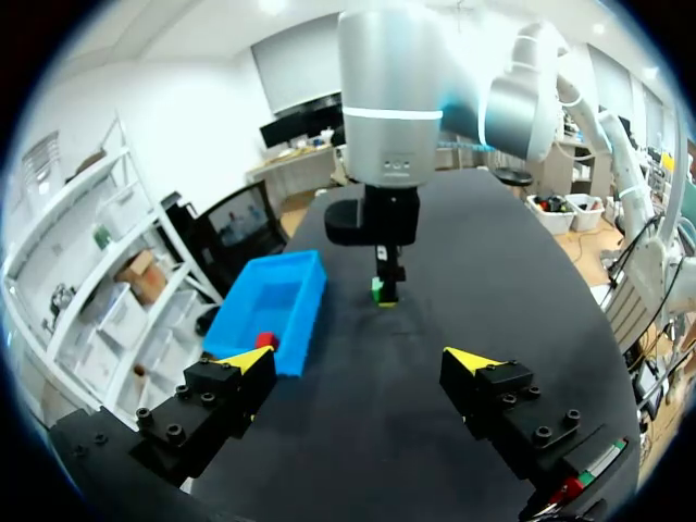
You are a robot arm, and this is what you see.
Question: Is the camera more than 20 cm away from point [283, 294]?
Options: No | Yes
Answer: Yes

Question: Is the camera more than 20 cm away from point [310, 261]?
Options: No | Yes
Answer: Yes

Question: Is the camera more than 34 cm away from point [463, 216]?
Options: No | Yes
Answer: Yes

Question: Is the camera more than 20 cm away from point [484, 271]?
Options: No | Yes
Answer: Yes

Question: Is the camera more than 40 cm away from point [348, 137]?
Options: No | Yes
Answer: No

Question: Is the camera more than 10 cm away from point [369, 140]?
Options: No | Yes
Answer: Yes

